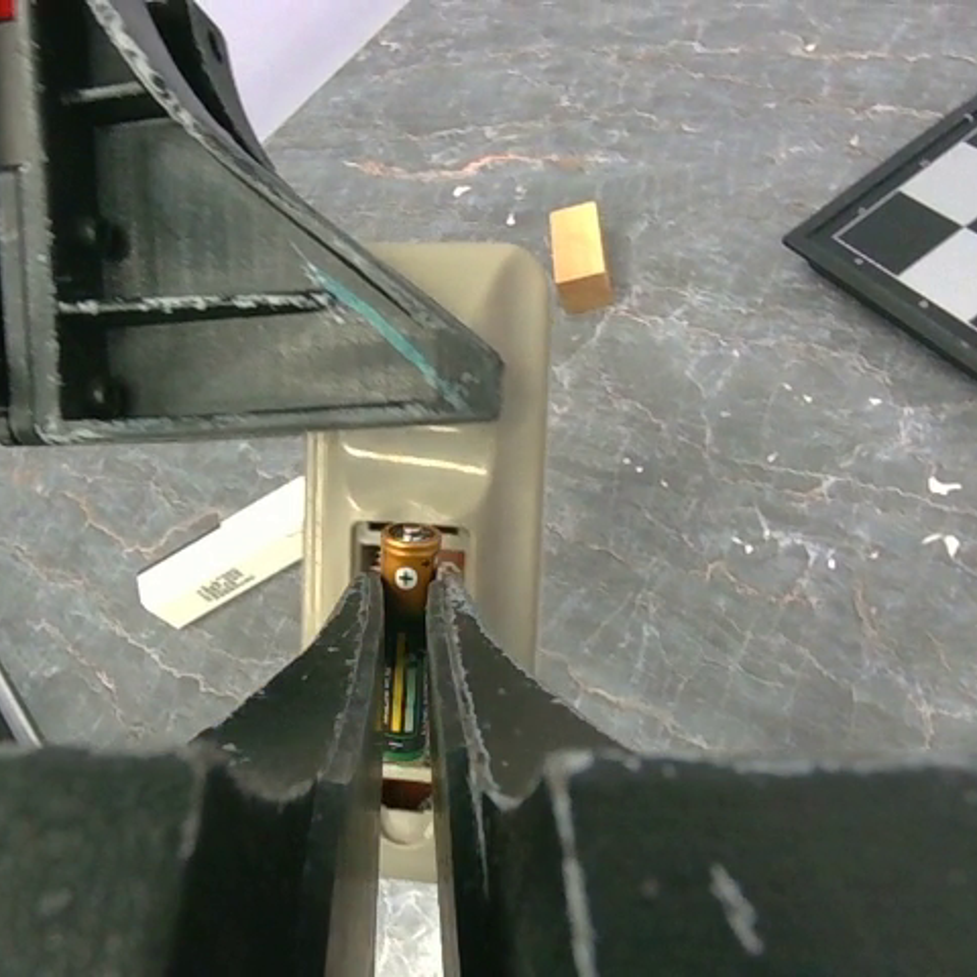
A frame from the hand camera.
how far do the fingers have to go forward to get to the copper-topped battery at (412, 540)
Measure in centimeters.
0.7cm

